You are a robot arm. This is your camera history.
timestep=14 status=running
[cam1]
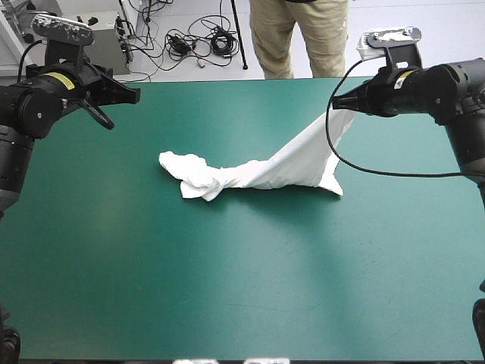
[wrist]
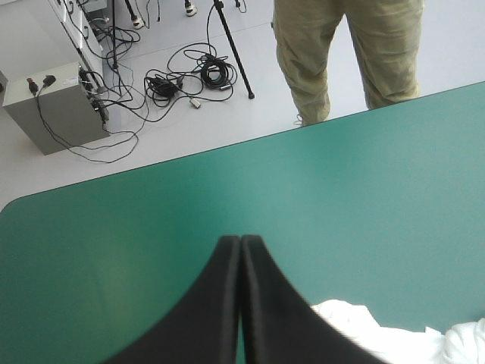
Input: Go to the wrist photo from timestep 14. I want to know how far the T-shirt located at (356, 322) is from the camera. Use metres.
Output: Roughly 0.42 meters from the viewpoint.
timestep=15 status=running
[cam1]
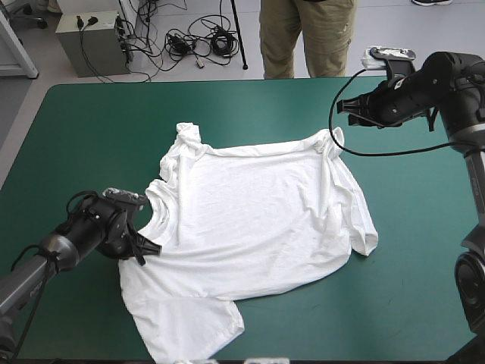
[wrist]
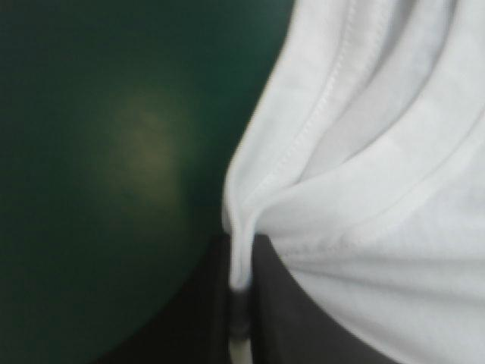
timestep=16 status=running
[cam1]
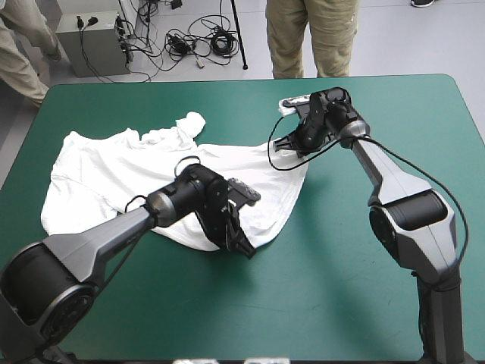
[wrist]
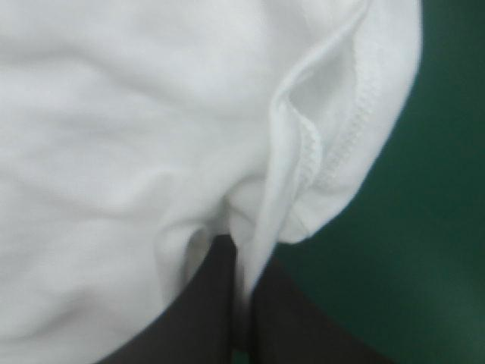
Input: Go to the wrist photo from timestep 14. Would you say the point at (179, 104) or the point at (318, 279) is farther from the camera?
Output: The point at (179, 104) is the more distant one.
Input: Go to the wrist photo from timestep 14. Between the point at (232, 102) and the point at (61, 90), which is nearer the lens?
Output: The point at (61, 90) is closer to the camera.
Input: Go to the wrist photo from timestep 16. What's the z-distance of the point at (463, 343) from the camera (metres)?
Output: It's about 0.17 meters away.
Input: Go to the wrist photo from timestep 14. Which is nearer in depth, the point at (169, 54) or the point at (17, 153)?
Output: The point at (17, 153) is closer.
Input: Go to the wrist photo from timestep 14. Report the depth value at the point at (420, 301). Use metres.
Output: Its depth is about 0.43 meters.
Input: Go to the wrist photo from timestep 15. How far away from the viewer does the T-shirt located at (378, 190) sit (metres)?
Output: Around 0.13 meters.
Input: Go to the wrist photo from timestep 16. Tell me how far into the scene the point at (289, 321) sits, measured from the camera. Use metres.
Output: It's roughly 0.07 meters from the lens.
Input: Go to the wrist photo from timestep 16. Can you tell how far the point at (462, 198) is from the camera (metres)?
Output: 0.15 meters or so.
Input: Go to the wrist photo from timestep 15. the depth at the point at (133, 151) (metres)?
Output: Approximately 0.13 meters.
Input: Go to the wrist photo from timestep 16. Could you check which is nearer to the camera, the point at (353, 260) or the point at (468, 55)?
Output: The point at (468, 55).
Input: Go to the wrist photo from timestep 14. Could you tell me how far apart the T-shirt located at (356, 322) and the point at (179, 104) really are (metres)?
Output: I'd say 1.63 meters.
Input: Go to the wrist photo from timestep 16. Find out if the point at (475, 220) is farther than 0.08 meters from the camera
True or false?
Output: true
